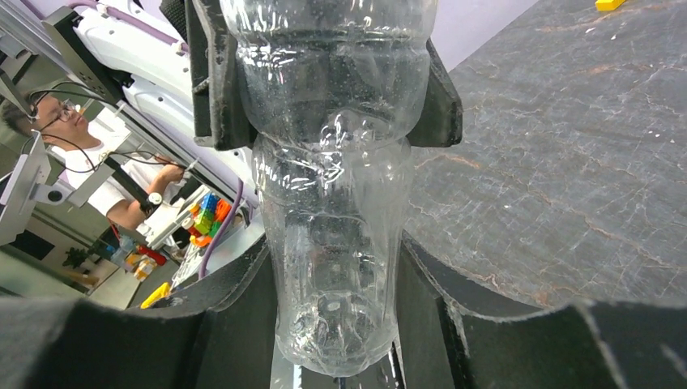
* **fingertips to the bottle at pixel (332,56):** 8.2 centimetres.
